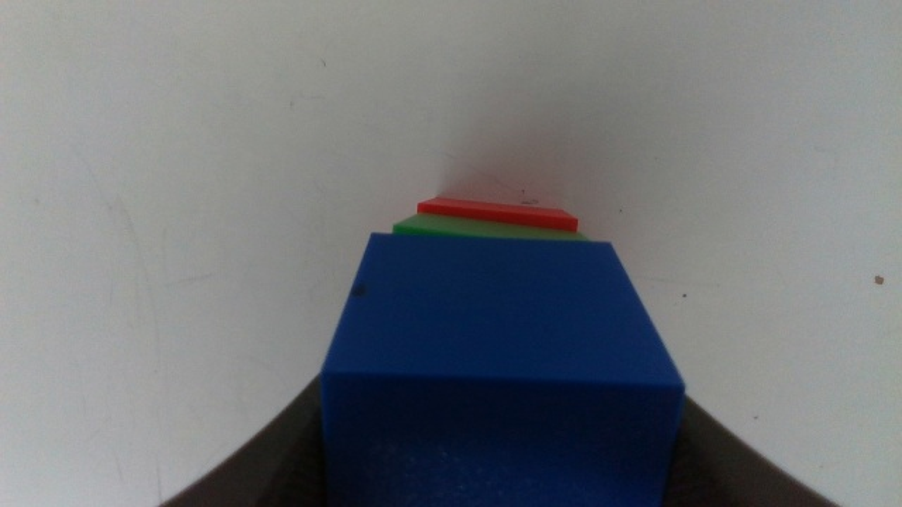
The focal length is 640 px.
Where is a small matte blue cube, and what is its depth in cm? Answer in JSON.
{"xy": [502, 385], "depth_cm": 9.6}
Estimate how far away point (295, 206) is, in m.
0.249
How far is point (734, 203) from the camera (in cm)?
23.7
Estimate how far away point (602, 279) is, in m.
0.127
